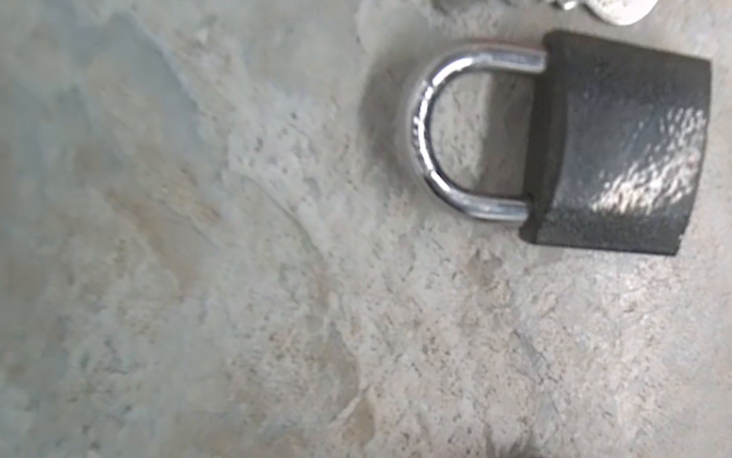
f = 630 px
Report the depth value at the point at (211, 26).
104 millimetres
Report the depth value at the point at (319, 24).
105 millimetres
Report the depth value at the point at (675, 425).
121 millimetres
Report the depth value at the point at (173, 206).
107 millimetres
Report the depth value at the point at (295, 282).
110 millimetres
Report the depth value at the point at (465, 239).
112 millimetres
